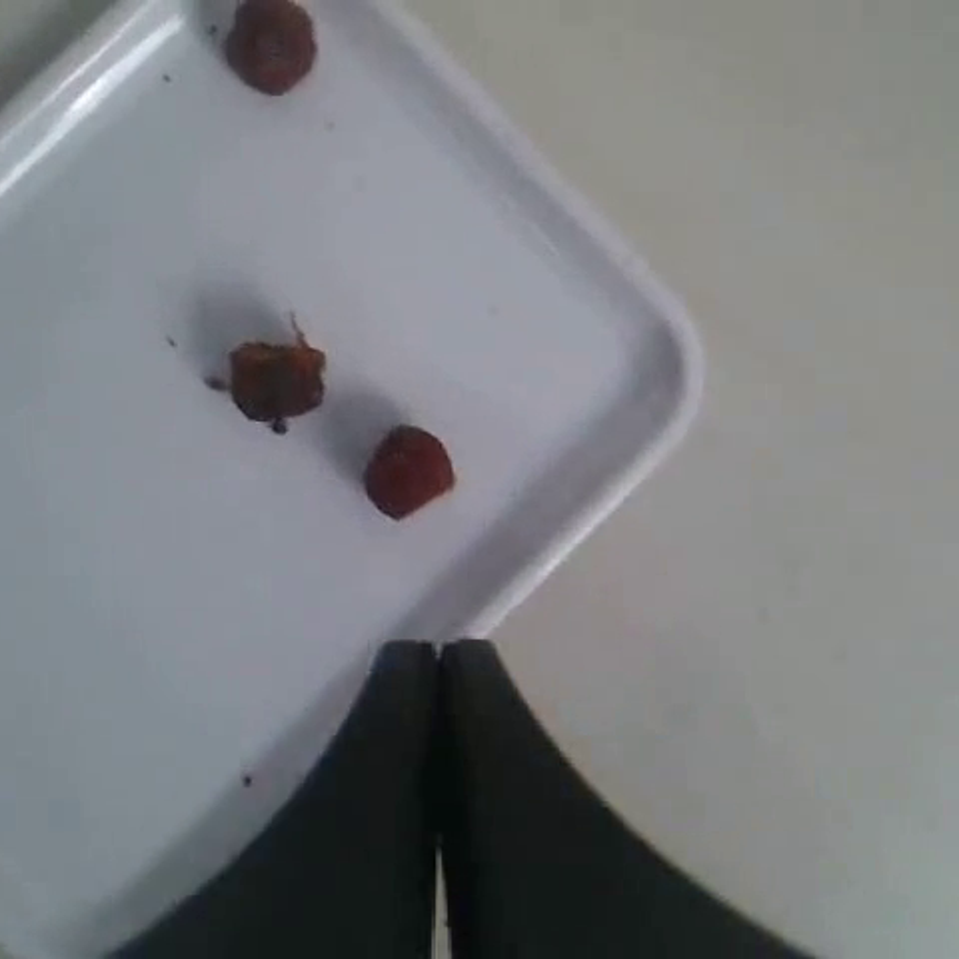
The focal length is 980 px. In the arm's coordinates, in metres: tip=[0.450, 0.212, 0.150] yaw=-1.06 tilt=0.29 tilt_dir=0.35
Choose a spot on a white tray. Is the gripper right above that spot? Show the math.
White tray: at (92, 600)
Going straight down, the gripper lands at: (398, 520)
Gap right in the picture ≈ -0.087 m
Gap up in the picture ≈ -0.026 m
Picture right, in the arm's axes = (cos(yaw), sin(yaw)) = (cos(-1.06), sin(-1.06)) = (0.489, -0.872)
Picture up, in the arm's axes = (-sin(yaw), cos(yaw)) = (0.872, 0.489)
Move = gap right × picture right + gap up × picture up = -0.087 × (0.489, -0.872) + (-0.026) × (0.872, 0.489) = (-0.065, 0.063) m
New position = tip + move = (0.450, 0.212) + (-0.065, 0.063) = (0.385, 0.275) m
Distance to move = √((-0.065)² + 0.063²) = 0.091 m
Lined up (within 0.02 m)? 0.091 ≥ 0.02, so no
